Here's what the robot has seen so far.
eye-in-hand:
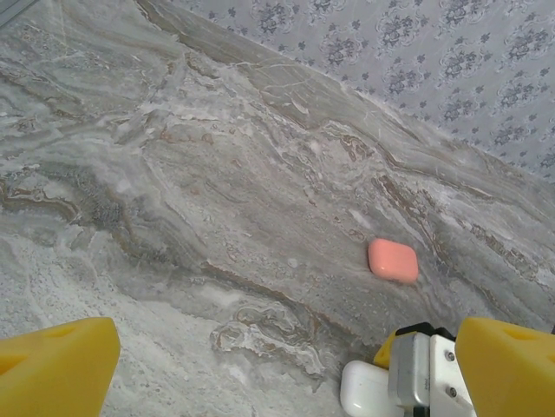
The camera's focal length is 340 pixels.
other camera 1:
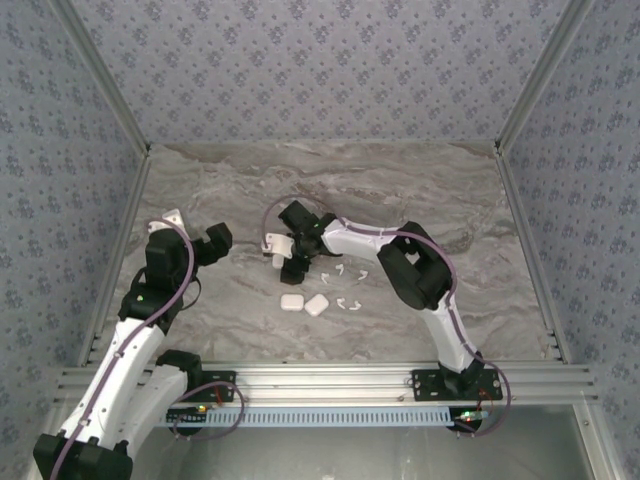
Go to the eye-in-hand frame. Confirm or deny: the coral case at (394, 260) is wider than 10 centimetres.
No
